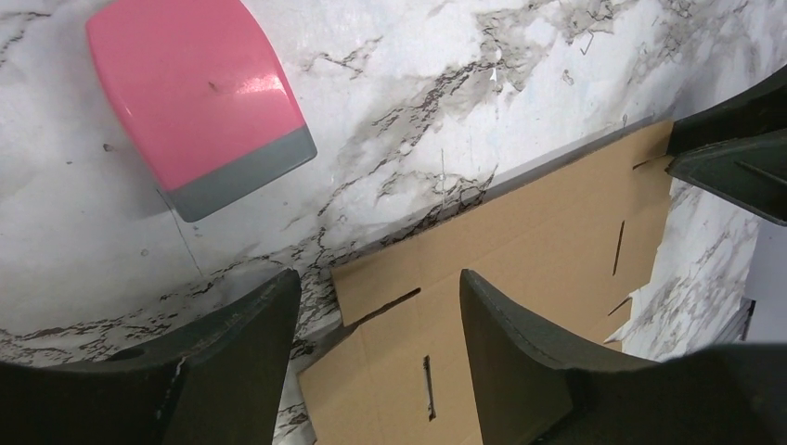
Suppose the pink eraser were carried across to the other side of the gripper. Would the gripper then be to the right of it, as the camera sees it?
No.
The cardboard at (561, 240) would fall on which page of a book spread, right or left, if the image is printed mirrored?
Left.
